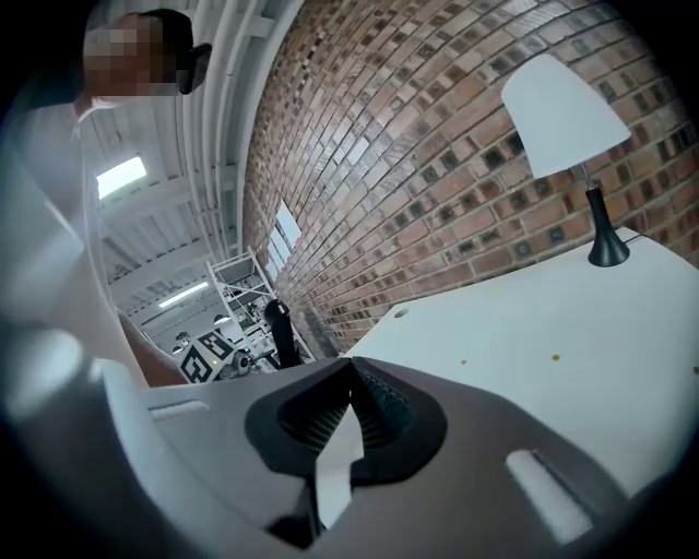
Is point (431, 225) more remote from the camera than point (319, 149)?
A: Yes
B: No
B
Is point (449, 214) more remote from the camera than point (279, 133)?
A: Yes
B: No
B
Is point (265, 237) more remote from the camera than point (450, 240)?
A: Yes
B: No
A
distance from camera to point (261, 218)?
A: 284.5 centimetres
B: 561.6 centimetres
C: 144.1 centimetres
C
